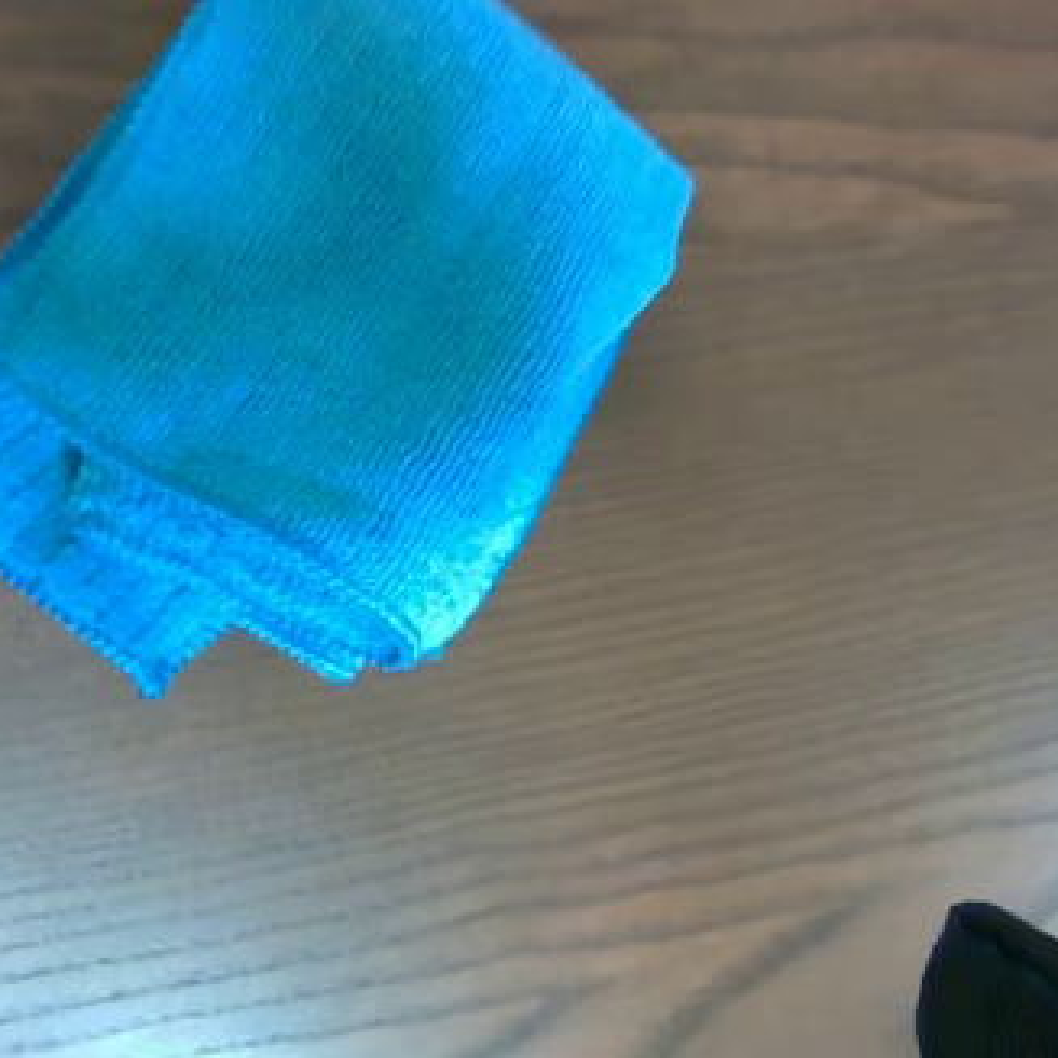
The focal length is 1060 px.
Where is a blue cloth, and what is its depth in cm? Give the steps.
Pixel: (266, 360)
Edges: (81, 159), (532, 512)
Apparent size = √((532 − 81)² + (512 − 159)²) = 573 px
Actual size ≈ 10.7 cm
Distance from the camera = focal length × actual size ÷ apparent size = 1060 × 10.7 ÷ 573 = 19.8 cm
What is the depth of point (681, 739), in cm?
27.0
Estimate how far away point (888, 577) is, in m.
0.287
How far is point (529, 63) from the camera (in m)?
0.214
